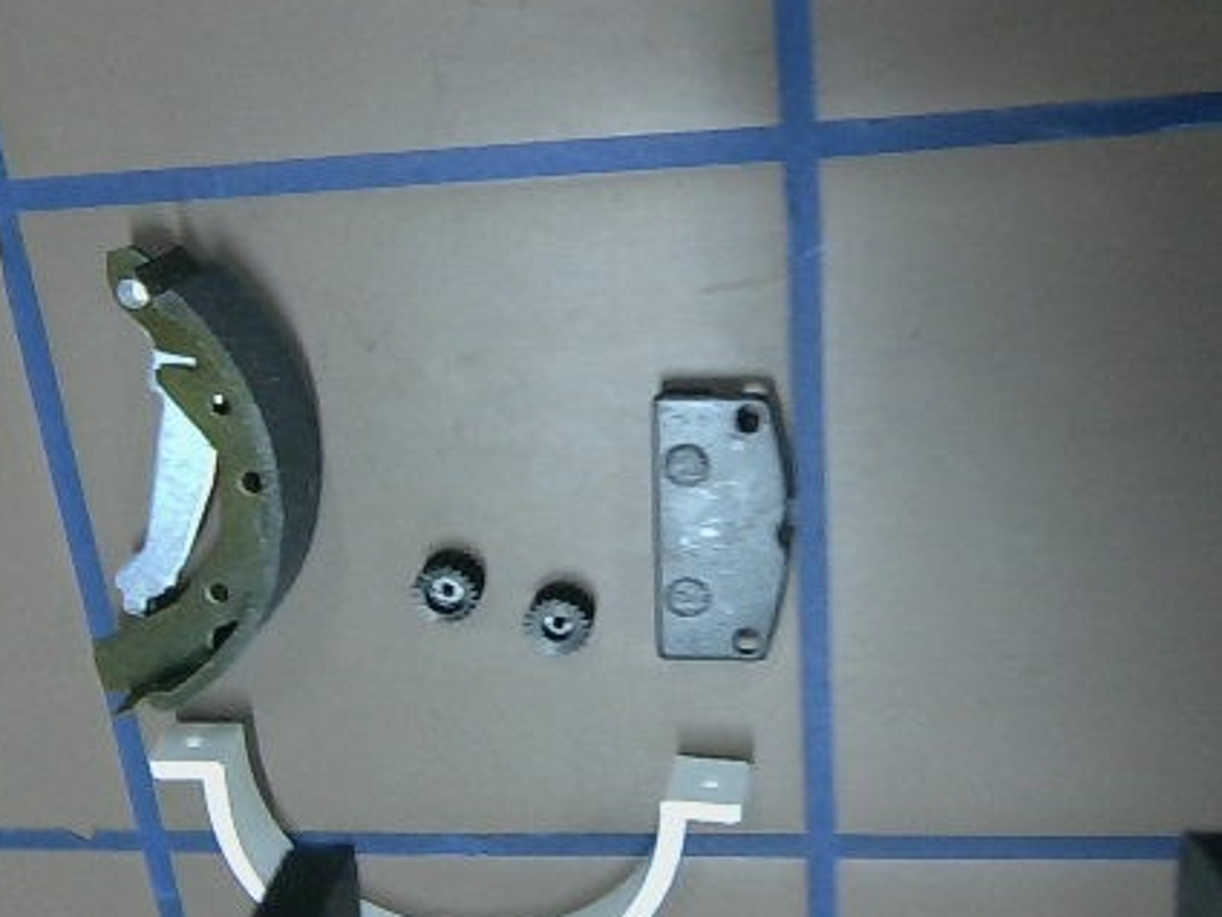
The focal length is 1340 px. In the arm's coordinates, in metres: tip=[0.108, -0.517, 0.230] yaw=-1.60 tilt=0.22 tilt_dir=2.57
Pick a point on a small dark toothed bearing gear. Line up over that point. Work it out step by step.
Small dark toothed bearing gear: pixel (448, 583)
Where the gripper would land: (796, 335)
Gap right in the picture ≈ -0.110 m
Gap up in the picture ≈ -0.083 m
Picture right, in the arm's axes = (cos(yaw), sin(yaw)) = (cos(-1.60), sin(-1.60)) = (-0.029, -1.000)
Picture up, in the arm's axes = (-sin(yaw), cos(yaw)) = (1.000, -0.029)
Move = gap right × picture right + gap up × picture up = -0.110 × (-0.029, -1.000) + (-0.083) × (1.000, -0.029) = (-0.080, 0.112) m
Goal = tip + move = (0.108, -0.517) + (-0.080, 0.112) = (0.028, -0.405) m
Length of the move = √((-0.080)² + 0.112²) = 0.138 m
Lined up already (within 0.02 m)? 0.138 ≥ 0.02, so no
